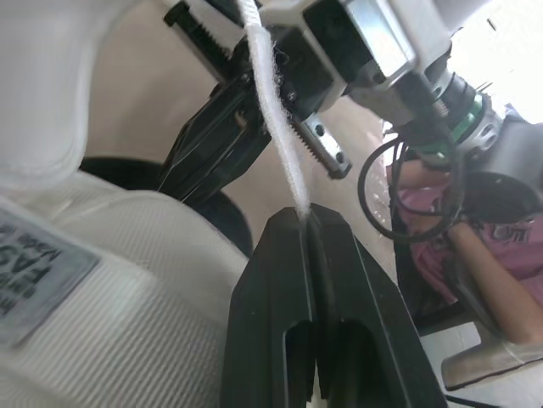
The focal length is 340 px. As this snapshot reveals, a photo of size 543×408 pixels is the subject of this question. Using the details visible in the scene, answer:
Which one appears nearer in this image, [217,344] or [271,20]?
[217,344]

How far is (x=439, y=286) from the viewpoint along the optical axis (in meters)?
0.84

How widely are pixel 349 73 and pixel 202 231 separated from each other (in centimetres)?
9.4

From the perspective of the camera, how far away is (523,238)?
2.592 ft

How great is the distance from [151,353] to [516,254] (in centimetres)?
95.4

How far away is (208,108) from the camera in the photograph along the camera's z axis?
14.5cm

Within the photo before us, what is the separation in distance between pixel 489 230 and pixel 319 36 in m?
0.88

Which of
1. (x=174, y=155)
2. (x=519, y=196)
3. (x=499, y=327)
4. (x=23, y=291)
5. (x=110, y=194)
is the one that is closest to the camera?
(x=23, y=291)

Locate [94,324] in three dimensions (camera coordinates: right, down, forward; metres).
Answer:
(-0.033, 0.022, 0.060)

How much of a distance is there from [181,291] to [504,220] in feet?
0.92

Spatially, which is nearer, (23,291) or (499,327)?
(23,291)

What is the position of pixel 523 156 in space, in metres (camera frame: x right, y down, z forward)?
(0.181, -0.033, 0.239)

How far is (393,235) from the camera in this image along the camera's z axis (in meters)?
0.22

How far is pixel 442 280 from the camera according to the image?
82.9 centimetres

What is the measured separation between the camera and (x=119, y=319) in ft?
0.20

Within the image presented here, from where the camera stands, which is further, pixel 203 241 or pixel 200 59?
pixel 200 59

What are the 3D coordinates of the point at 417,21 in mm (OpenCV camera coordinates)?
(49, -61, 111)

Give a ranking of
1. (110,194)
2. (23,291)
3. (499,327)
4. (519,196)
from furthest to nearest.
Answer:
(499,327) > (519,196) > (110,194) > (23,291)

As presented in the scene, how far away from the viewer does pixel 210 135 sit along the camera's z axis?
14.1 cm

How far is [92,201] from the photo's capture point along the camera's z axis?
9.2cm

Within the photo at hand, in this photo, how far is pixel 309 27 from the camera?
0.438ft

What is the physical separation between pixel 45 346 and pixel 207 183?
0.301ft
